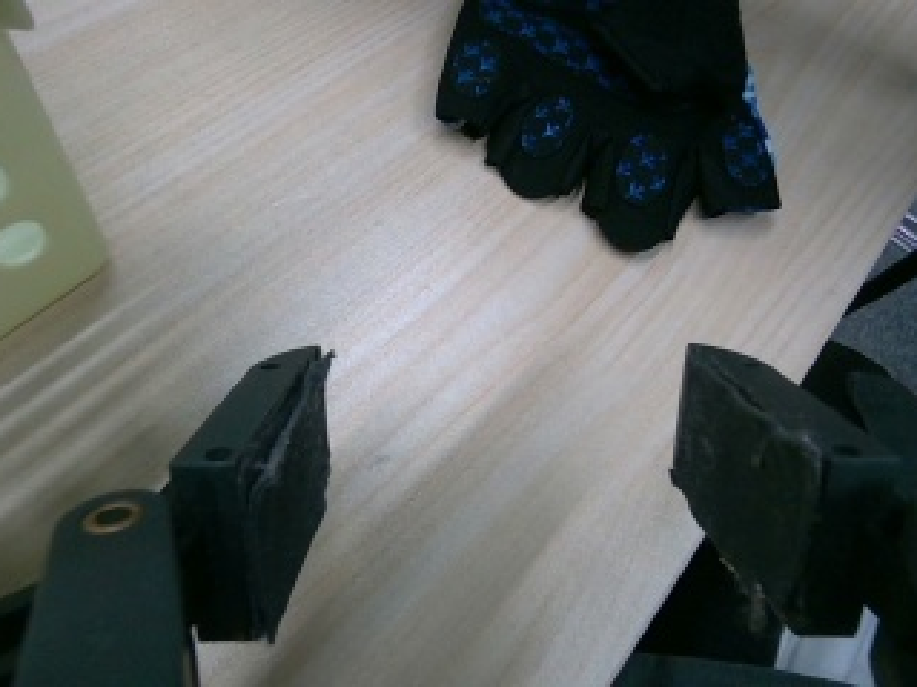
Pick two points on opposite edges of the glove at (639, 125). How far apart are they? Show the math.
True span ≈ 8.1 cm
Opposite edges: (459, 125), (760, 125)
Apparent span = 760 - 459 = 301 px
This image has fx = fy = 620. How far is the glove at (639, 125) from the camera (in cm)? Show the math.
Distance = focal length · true span / apparent span = 620 · 8.1 / 301 = 16.7 cm
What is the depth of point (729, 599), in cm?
19.7
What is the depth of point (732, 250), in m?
0.161
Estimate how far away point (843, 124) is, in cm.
19.2
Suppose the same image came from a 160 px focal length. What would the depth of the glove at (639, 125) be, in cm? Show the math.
Distance = focal length · true span / apparent span = 160 · 8.1 / 301 = 4.3 cm
